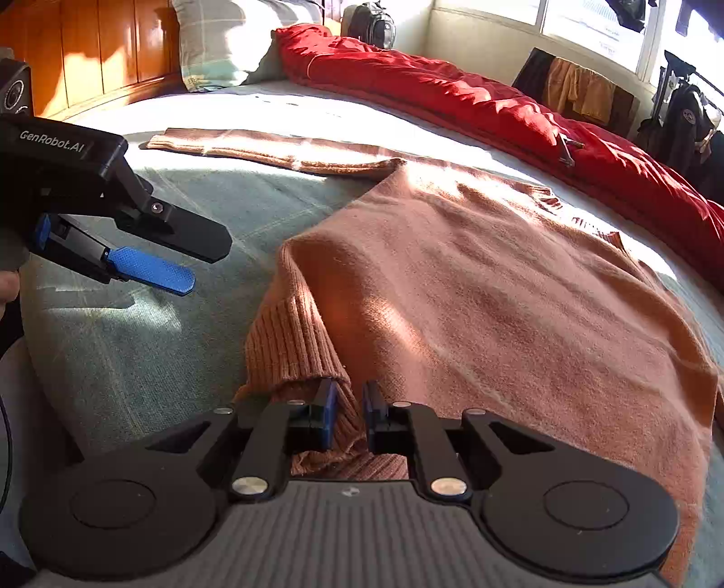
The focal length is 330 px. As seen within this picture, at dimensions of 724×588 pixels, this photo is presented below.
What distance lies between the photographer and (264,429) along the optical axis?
0.079 metres

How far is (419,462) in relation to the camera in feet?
0.212

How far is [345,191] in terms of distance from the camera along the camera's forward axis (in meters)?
0.369

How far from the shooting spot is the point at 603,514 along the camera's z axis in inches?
1.56

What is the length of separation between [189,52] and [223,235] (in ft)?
3.529

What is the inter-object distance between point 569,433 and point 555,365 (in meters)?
0.057

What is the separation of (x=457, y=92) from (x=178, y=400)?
2.829 feet

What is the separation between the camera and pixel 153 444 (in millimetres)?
65

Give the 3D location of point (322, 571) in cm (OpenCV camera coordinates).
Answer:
(-0.4, 3.7, 3.8)

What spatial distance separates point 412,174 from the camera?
37.1 centimetres

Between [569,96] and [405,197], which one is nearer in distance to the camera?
[405,197]

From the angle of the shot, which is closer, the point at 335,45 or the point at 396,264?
the point at 396,264

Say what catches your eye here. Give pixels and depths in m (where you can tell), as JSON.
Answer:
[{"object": "pale checked pillow", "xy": [217, 40], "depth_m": 0.747}, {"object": "red quilt", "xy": [475, 108], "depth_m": 0.656}, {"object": "sunlit window", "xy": [588, 27]}, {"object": "grey-green checked cover", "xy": [135, 343], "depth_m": 0.196}, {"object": "wooden headboard", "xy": [91, 49]}]

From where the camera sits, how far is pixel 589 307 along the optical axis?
10.56 inches

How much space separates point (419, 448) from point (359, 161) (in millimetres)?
433

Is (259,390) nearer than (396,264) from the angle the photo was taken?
Yes

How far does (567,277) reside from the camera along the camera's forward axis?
29.5 centimetres

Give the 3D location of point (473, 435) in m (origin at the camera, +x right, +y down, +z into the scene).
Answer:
(0.031, 0.031, 0.076)
